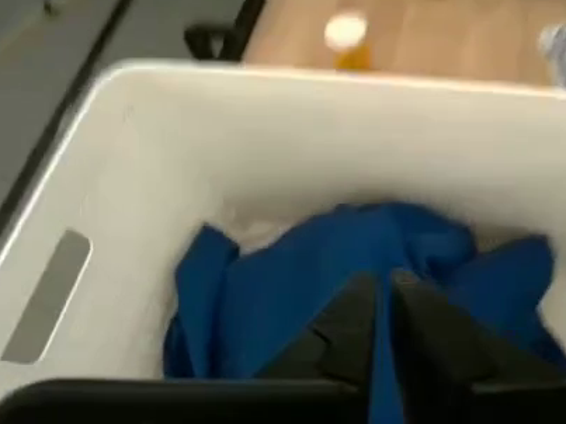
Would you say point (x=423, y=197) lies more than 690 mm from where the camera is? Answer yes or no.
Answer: No.
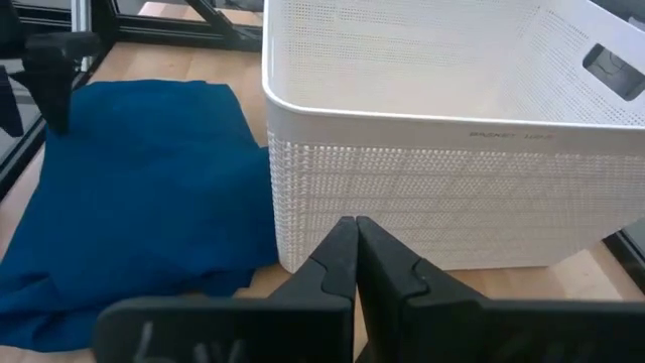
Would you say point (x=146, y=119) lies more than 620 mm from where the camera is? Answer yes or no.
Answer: No.
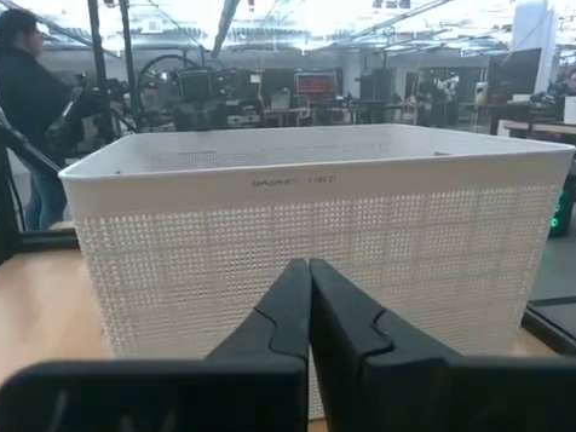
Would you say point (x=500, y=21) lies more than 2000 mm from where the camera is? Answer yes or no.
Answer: Yes.
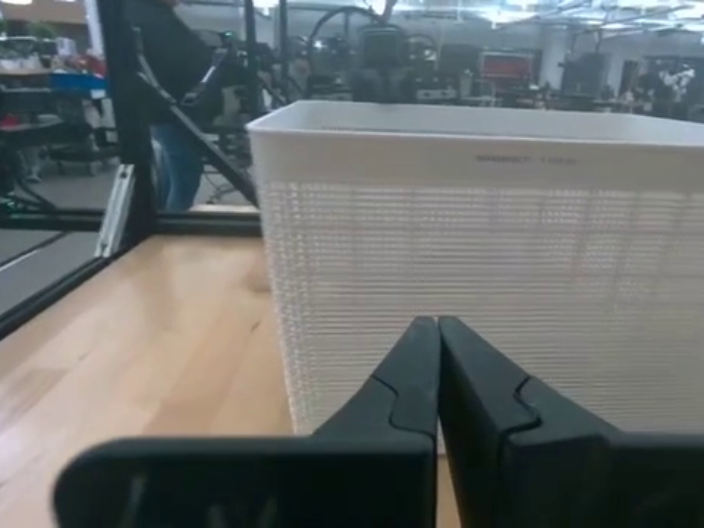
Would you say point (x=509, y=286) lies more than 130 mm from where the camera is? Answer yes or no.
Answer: Yes.
